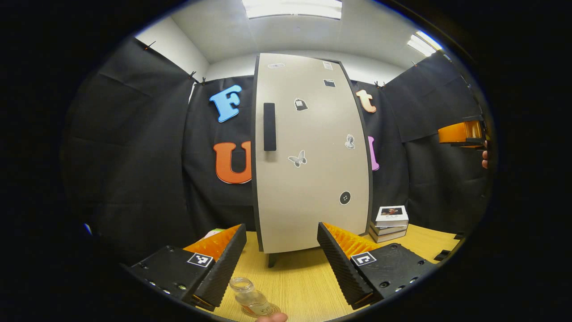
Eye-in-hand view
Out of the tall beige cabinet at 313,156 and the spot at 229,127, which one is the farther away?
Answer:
the spot at 229,127
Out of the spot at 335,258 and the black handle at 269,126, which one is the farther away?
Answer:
the black handle at 269,126
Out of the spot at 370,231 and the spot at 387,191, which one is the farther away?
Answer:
the spot at 387,191
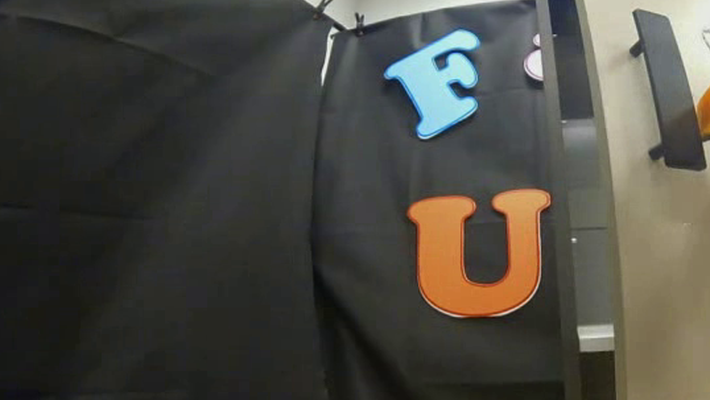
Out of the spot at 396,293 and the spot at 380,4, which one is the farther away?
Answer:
the spot at 380,4
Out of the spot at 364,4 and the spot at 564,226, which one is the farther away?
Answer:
the spot at 364,4
